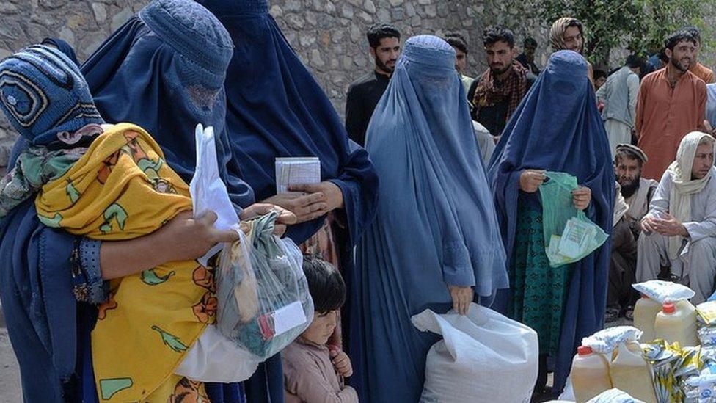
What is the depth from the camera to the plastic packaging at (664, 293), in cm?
363.5
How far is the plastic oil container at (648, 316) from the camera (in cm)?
369.1
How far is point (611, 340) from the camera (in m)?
2.965
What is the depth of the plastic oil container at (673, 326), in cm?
350.4
